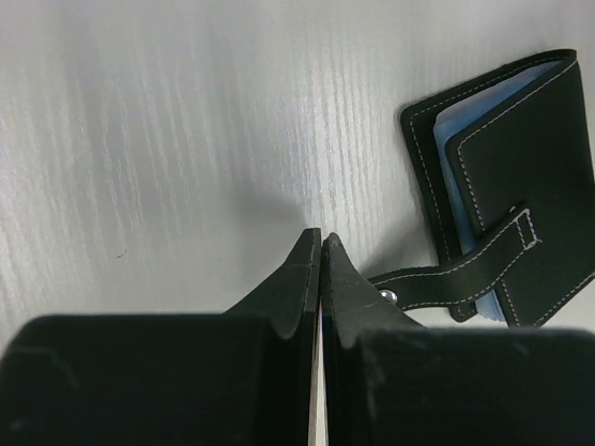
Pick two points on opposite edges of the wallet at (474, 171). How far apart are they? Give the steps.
Actual span ~ 10.3 cm
Opposite edges: (462, 84), (495, 319)
Span in pixels = sqrt((495 - 462)**2 + (319 - 84)**2) = 237 px
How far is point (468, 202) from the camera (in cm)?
15.8
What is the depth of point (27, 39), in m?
0.116
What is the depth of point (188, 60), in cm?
13.2
